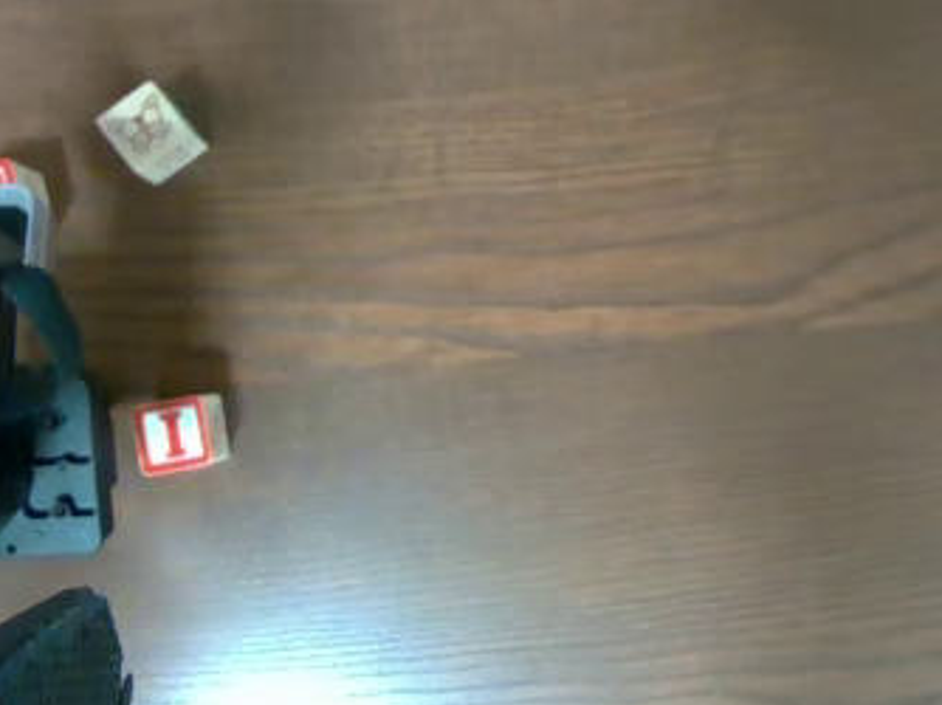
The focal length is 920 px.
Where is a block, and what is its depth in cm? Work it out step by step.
Position in the image: (153, 139)
Edge pixels: (122, 158), (179, 113)
Size in pixels = √((179 − 122)² + (158 − 113)²) = 73 px
Real size ≈ 3.2 cm
Distance = focal length × real size ÷ size in pixels = 920 × 3.2 ÷ 73 = 40.3 cm
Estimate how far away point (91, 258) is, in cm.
42.4
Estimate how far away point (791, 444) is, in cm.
44.1
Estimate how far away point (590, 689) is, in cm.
42.7
